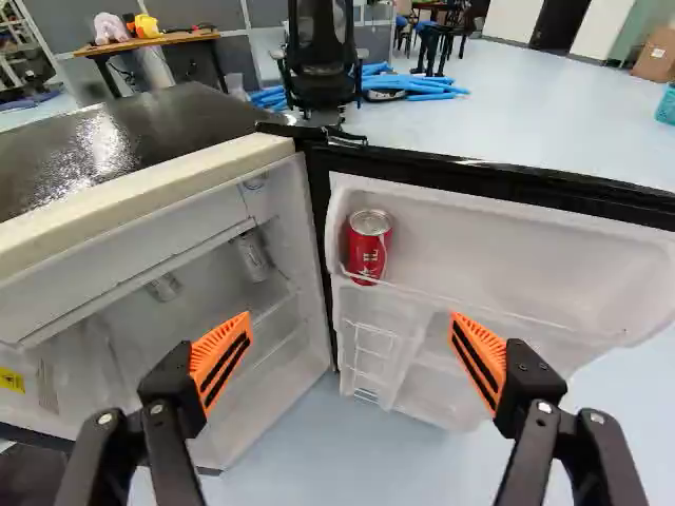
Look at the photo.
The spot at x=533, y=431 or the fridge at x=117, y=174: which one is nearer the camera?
spot at x=533, y=431
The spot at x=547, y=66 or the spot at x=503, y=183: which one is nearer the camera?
spot at x=503, y=183
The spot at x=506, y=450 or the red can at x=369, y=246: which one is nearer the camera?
red can at x=369, y=246
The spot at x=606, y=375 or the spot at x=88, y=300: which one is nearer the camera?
spot at x=88, y=300
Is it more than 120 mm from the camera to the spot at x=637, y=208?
yes
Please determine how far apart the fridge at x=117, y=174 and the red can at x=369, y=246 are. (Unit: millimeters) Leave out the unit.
278
